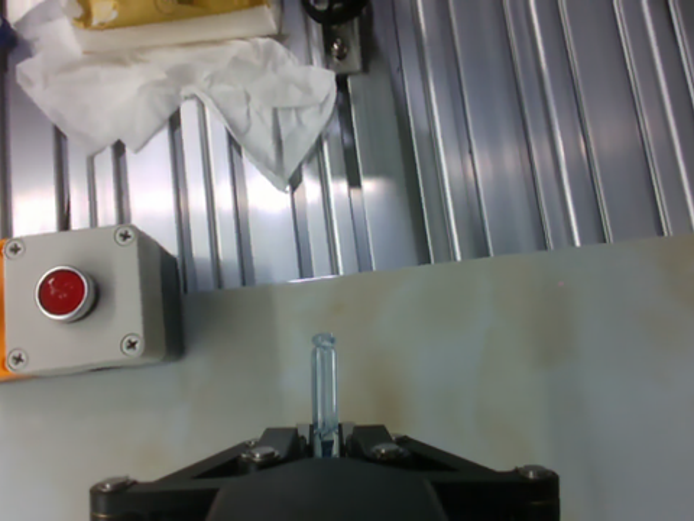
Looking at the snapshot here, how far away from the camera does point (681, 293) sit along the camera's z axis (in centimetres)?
43.3

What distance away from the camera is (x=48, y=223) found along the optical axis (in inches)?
17.46

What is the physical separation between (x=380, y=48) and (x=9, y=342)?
11.96 inches

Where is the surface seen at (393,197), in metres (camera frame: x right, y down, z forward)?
(0.032, -0.043, 0.446)

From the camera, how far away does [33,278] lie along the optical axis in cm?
35.2

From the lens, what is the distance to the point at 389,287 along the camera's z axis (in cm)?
43.4

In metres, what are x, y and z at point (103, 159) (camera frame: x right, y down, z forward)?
(-0.169, -0.070, 0.452)

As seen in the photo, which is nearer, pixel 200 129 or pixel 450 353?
pixel 450 353

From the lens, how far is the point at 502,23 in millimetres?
465

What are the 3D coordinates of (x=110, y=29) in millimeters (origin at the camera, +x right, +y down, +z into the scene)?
(-155, -152, 427)

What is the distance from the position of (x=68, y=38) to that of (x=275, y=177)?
0.168m

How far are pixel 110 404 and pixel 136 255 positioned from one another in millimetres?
122

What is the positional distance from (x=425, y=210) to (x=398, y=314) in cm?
7.4

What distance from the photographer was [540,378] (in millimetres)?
424

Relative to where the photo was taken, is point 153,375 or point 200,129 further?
point 200,129

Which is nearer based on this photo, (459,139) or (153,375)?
(153,375)

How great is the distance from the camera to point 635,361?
42.5cm

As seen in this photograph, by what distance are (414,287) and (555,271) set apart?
9.4cm

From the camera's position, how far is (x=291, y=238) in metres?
0.442

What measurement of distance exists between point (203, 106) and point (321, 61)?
8.9 cm

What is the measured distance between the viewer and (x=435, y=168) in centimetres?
44.9
